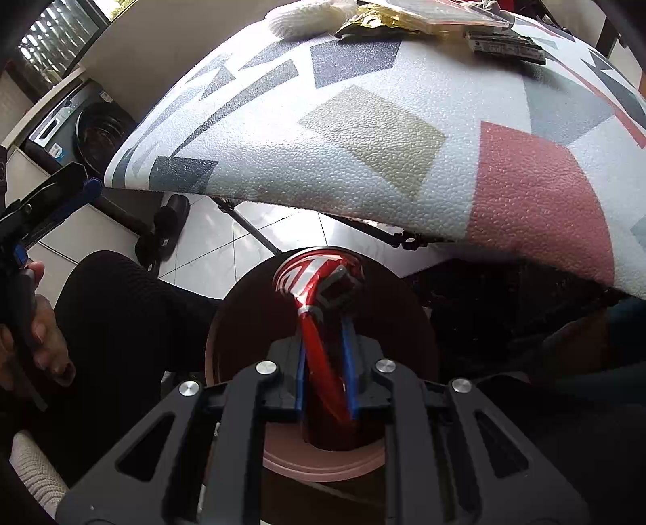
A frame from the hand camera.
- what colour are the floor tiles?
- the floor tiles are white.
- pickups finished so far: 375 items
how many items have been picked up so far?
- 375 items
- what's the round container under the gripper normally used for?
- holding trash
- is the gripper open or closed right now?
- mostly closed, around something
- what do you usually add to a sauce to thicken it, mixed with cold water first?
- cornstarch
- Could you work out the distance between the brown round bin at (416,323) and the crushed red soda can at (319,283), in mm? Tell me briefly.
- Roughly 165 mm.
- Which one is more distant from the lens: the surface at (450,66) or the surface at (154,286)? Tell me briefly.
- Farther: the surface at (154,286)
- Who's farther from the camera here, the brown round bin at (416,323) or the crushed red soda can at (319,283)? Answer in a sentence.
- That's the brown round bin.
